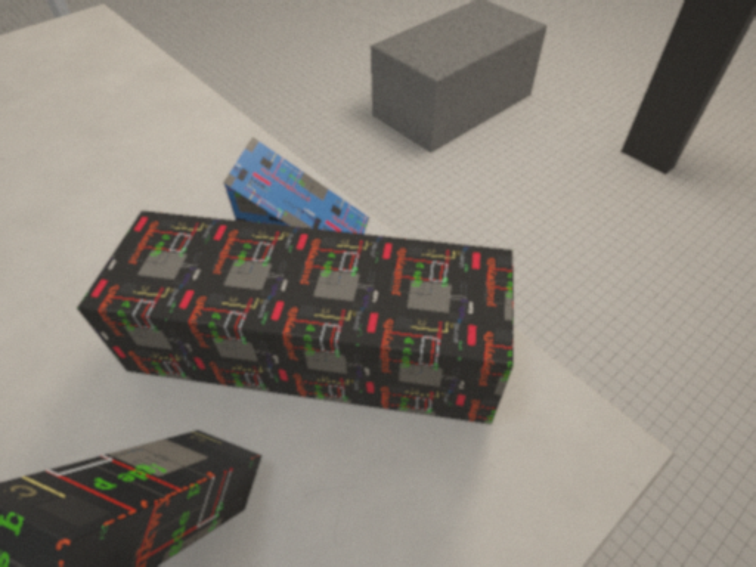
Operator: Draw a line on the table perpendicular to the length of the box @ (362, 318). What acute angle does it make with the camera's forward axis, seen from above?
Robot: around 9°
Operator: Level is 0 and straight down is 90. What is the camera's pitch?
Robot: around 51°
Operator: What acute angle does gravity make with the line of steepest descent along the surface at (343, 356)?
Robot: around 0°
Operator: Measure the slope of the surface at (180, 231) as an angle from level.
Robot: around 0°
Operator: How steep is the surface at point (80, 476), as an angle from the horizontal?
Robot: around 57°
